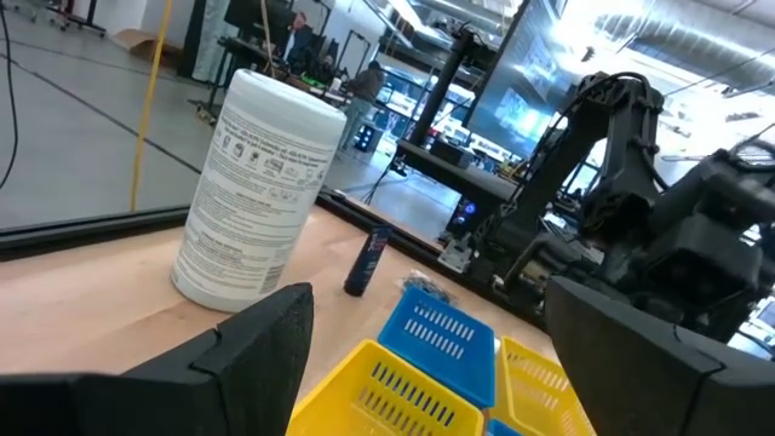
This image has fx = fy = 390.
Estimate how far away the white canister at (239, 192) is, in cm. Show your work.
Real span ~ 10.0 cm
Endpoints: (199, 178), (306, 216)
Span in the image = sqrt((306 - 199)**2 + (216 - 178)**2) = 114 px
Depth = focal length * real span / span in the image = 390 * 10.0 / 114 = 34.2 cm
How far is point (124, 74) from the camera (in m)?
4.62
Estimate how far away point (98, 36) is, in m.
5.66
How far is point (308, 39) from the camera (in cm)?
460.4
